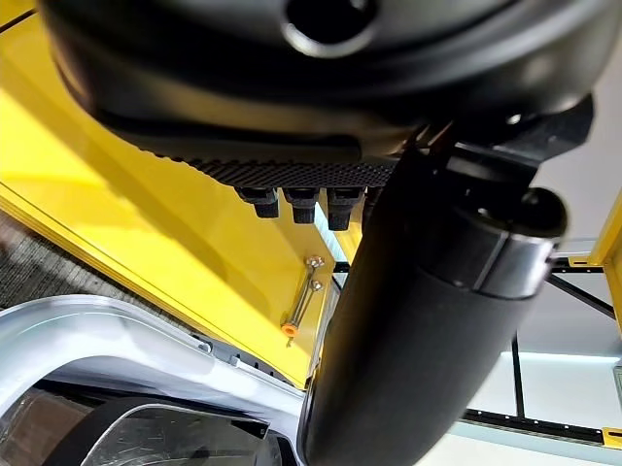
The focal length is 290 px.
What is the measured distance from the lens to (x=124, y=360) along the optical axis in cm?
14.0

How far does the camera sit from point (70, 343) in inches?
4.69

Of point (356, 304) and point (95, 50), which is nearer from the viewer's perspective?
point (95, 50)

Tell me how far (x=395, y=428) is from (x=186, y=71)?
84 millimetres

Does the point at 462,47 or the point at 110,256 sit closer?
the point at 462,47

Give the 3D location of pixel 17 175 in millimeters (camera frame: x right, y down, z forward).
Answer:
(-318, -74, 304)

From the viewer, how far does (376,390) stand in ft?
0.214

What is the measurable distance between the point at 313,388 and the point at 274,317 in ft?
2.085

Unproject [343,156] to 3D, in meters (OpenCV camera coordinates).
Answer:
(0.004, -0.020, 0.064)

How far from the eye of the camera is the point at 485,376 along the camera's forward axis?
64mm

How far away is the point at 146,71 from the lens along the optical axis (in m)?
0.047

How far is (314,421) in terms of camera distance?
0.081 meters

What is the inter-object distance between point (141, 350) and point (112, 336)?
0.017 metres

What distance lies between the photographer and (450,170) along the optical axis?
5.1 centimetres

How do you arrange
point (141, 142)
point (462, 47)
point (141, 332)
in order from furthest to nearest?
point (141, 332)
point (141, 142)
point (462, 47)

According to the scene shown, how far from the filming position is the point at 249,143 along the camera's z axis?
0.060 m

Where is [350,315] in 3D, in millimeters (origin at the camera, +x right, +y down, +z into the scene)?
(6, 16, 67)

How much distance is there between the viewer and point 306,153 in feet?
0.209

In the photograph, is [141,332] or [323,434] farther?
[141,332]

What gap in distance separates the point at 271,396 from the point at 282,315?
48.4cm

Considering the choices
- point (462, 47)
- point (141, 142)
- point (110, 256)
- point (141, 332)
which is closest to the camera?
point (462, 47)

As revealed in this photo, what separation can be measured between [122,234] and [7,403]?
34.6cm

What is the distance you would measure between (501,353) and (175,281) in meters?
0.489
